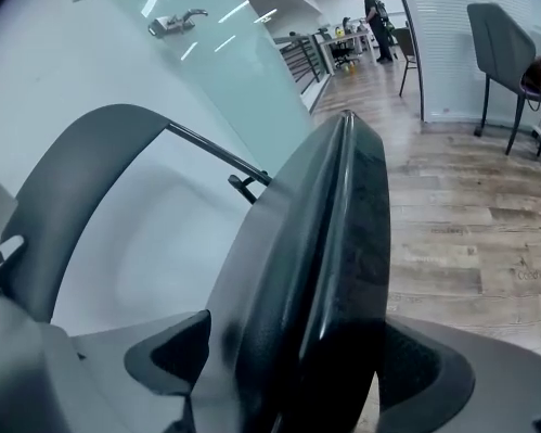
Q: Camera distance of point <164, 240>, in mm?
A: 484 mm
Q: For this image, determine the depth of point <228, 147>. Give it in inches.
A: 28 in
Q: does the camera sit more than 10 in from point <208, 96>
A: yes
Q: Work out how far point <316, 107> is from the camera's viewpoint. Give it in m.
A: 1.87 m
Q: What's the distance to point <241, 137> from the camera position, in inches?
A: 28 in
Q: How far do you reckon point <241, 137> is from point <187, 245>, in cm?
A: 51 cm
